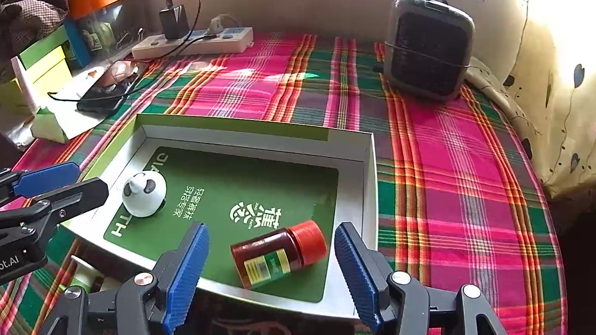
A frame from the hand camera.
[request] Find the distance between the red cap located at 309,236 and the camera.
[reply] 15.0 centimetres from the camera.
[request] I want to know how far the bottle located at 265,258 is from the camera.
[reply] Approximately 14.2 centimetres.
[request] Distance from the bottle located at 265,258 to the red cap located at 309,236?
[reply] The distance is about 3.0 centimetres.
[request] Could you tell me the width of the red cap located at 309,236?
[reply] About 1.6 centimetres across.
